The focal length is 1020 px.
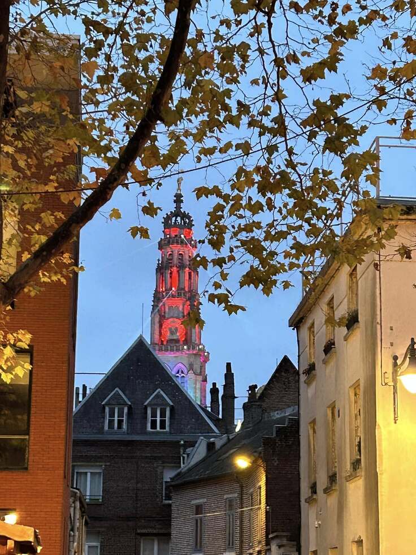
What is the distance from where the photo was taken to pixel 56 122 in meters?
12.4

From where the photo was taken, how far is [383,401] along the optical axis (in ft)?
58.9

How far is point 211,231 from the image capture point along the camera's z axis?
1253 centimetres

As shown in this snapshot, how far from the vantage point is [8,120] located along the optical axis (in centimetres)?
1358

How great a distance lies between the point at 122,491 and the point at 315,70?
39.8 m

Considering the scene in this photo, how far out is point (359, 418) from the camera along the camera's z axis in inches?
786

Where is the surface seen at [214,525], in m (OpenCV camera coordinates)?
(0.27, 10.18, 41.66)

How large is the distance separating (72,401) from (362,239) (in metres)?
14.1

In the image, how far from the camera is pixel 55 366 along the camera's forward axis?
21016mm

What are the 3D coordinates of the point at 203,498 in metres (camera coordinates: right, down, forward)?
(-0.18, 9.33, 43.00)

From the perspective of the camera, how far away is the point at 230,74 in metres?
12.0

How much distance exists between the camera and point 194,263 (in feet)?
42.4

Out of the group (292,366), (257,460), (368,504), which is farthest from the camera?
(292,366)

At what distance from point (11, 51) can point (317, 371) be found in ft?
33.1

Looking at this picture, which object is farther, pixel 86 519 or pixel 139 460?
pixel 139 460

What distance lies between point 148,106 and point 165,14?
5.59 feet

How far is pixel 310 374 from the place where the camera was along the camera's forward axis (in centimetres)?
2480

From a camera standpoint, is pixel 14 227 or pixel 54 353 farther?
pixel 54 353

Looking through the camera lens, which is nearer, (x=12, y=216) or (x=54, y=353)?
(x=12, y=216)

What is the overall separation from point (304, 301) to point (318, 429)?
328 centimetres

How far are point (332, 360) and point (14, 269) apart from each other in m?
7.14

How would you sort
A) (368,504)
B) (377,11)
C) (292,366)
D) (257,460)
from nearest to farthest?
(377,11) < (368,504) < (257,460) < (292,366)

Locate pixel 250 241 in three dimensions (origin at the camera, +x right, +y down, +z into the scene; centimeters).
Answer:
(52, -44, 1245)
